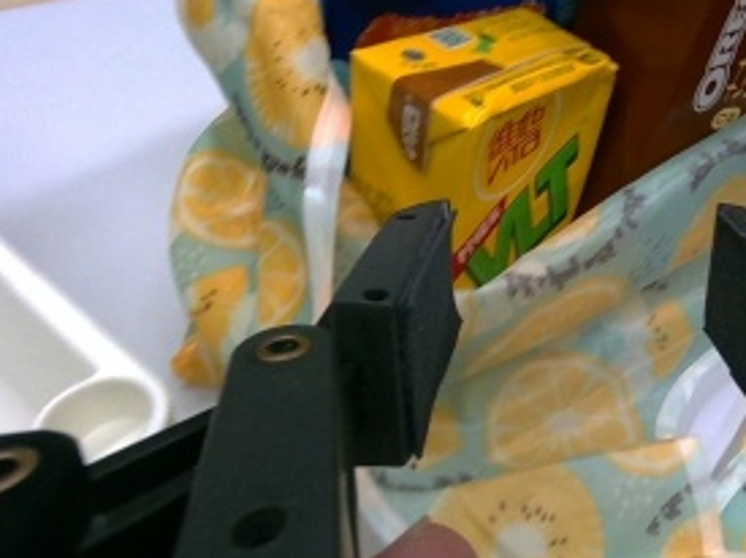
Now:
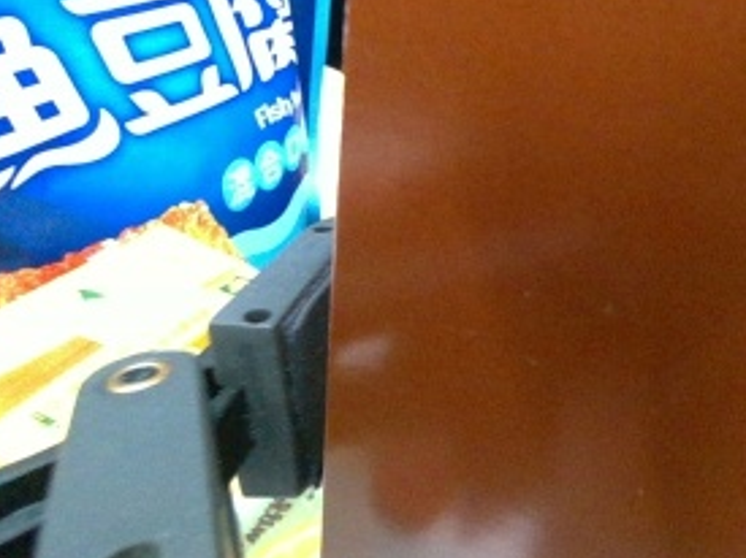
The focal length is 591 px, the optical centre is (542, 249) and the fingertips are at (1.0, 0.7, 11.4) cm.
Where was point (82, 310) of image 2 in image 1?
[481, 47]
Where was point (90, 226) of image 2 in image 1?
out of view
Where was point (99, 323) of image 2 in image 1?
[496, 55]
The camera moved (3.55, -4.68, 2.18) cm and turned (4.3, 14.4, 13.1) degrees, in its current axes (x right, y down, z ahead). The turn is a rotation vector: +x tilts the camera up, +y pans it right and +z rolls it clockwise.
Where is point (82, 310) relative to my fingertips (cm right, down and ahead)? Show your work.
In image 1: (481, 47)
Lens distortion: small
Without the rotation = (481, 47) rotated by (-4.3, -14.4, -13.1) degrees = (285, 120)
Shift in x = 285 - 82 = 203 px
Pixels from centre = 285 - 542 = -257 px
Depth = (focal length · move right - pixels from centre · move ahead) / shift = (591 · 3.55 - (-257) · 2.18) / 203 = (2098.05 - (-560.26)) / 203 = 2658.31 / 203 = 13.1 cm
Right of the camera = (x - centre x) · depth / focal length = (82 - 542) · 13.1 / 591 = -10.2 cm
Down from the camera = (y - centre y) · depth / focal length = (310 - 249) · 13.1 / 591 = 1.4 cm
Offset = (right, down, depth) - fingertips = (-10.2, 1.4, 13.1) - (1.0, 0.7, 11.4) = (-11.2, 0.7, 1.7) cm
If I closed now, would that point be between the fingertips? no
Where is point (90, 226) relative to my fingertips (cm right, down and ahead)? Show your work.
In image 1: out of view, so can't triangulate
Depth ≈ 14.8 cm
Right of the camera ≈ -11.5 cm
Down from the camera ≈ -0.6 cm
Offset = (right, down, depth) - fingertips = (-11.5, -0.6, 14.8) - (1.0, 0.7, 11.4) = (-12.5, -1.3, 3.4) cm
If I closed now, would that point be between the fingertips? no
